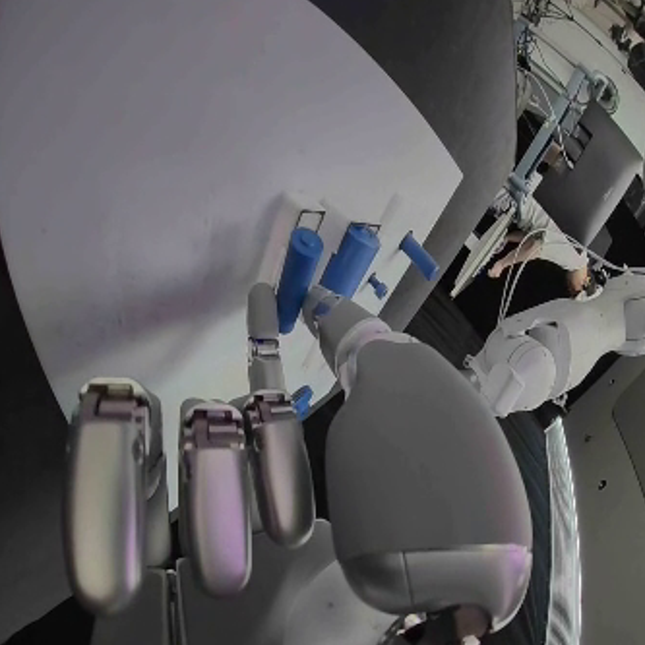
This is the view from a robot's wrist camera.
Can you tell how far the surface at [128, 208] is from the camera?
roughly 69 mm
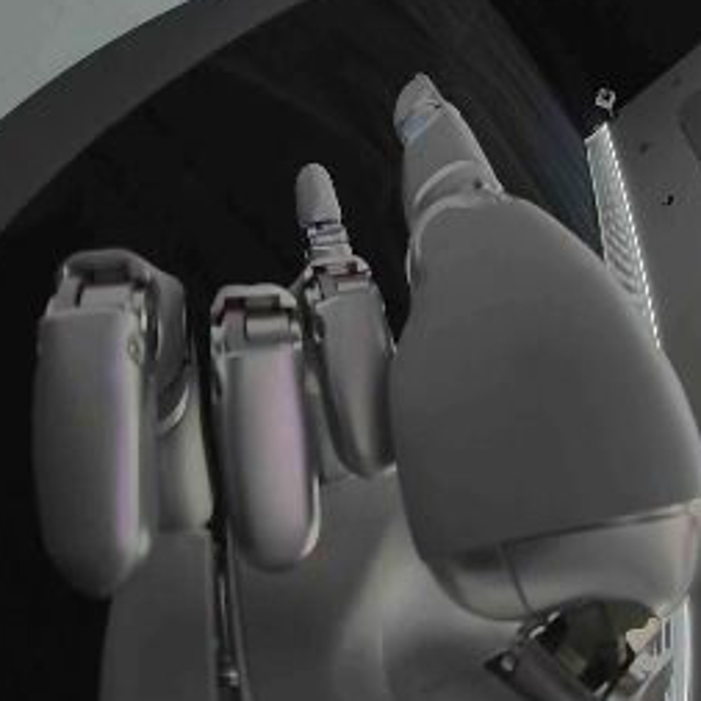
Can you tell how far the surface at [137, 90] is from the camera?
roughly 271 mm
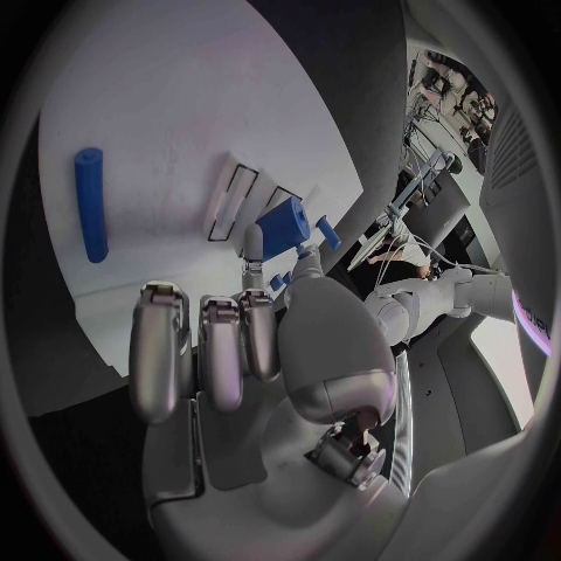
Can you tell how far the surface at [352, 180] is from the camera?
roughly 215 mm
